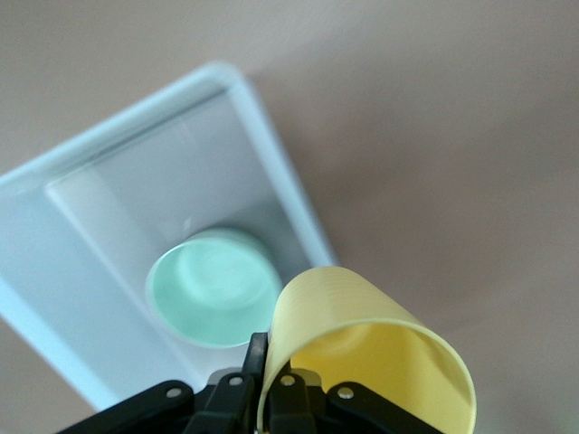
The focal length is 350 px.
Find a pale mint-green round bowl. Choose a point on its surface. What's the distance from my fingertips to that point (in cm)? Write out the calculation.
Where the fingertips would meet: pixel (270, 353), depth ≈ 16.4 cm
Pale mint-green round bowl: pixel (214, 286), depth ≈ 36.8 cm
Forward = object depth - fingertip depth = 36.8 - 16.4 = 20.4 cm
Right of the fingertips ≈ -7.1 cm
Down from the fingertips ≈ 0.6 cm
Total distance = √(forward² + right² + down²) = √(20.4² + (-7.1)² + 0.6²) = 21.6 cm
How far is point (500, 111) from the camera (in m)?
0.288
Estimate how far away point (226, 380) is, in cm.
11.8
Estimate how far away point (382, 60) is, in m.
0.273
